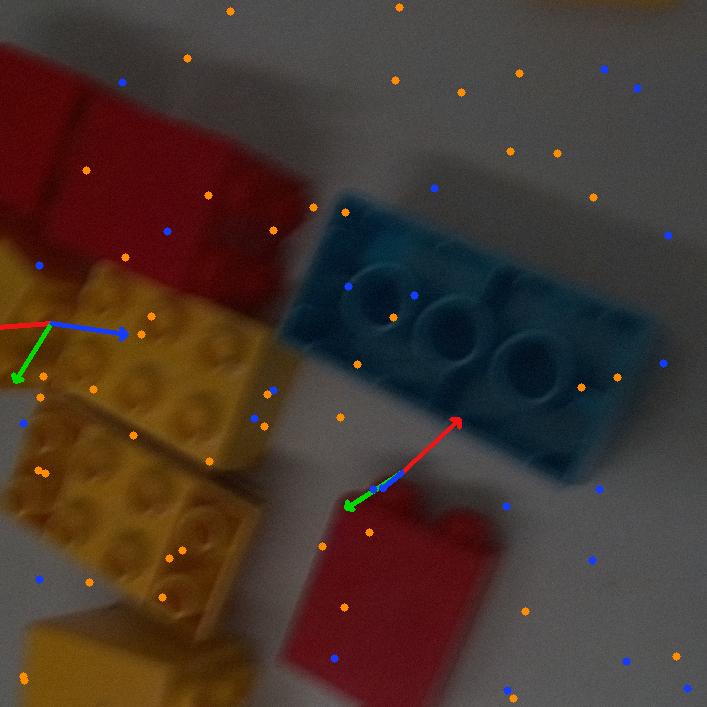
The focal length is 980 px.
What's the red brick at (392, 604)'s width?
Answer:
Approximately 3.3 centimeters.
